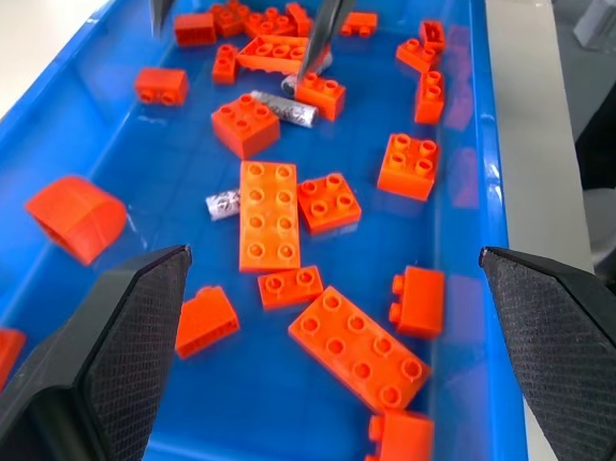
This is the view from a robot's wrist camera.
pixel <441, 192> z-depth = 23.4 cm
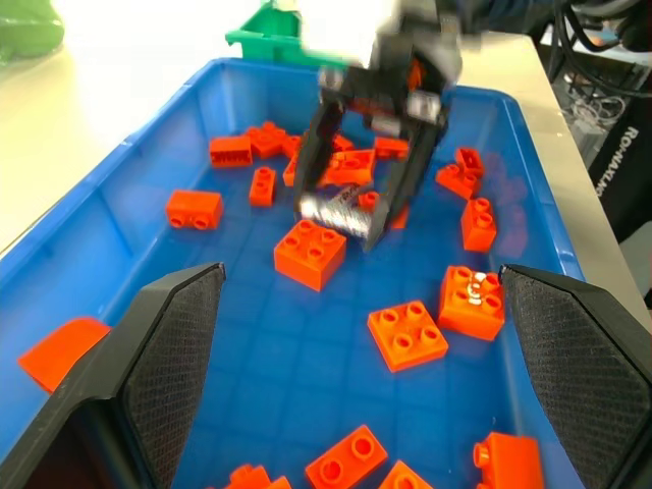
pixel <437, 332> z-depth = 19.7 cm
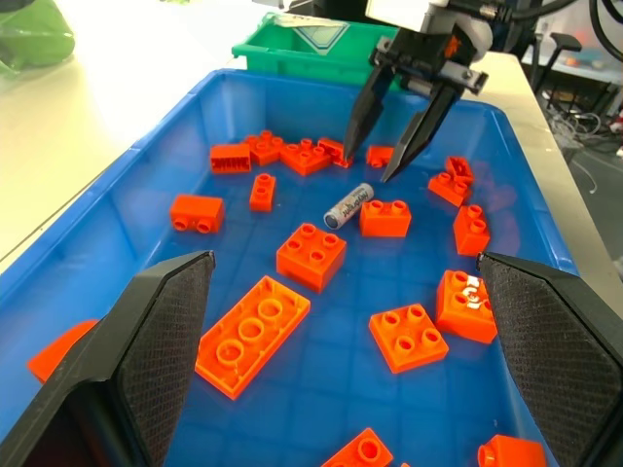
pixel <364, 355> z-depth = 19.8 cm
